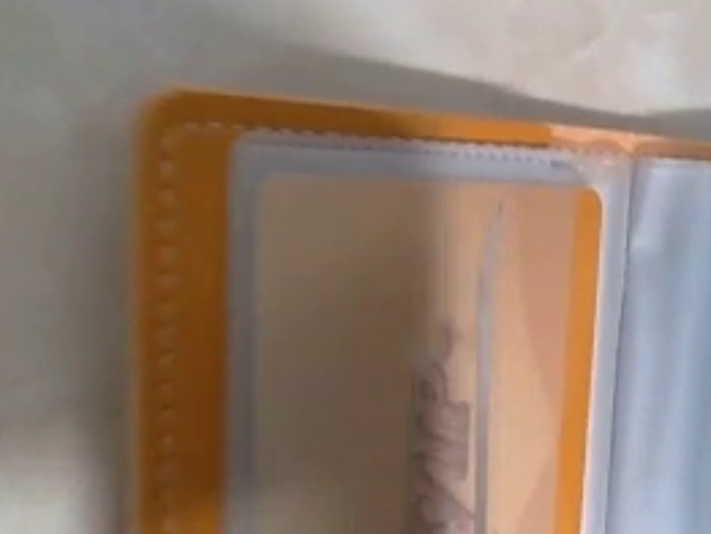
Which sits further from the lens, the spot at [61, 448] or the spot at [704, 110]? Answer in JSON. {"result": "spot at [704, 110]"}
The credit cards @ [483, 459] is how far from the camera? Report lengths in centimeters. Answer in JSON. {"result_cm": 14.2}
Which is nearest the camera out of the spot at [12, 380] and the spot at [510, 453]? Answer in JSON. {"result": "spot at [12, 380]"}
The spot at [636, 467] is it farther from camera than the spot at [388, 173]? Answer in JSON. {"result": true}
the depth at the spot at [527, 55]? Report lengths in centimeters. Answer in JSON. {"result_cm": 15.1}
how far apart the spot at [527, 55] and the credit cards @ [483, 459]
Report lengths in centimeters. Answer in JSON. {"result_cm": 5.6}
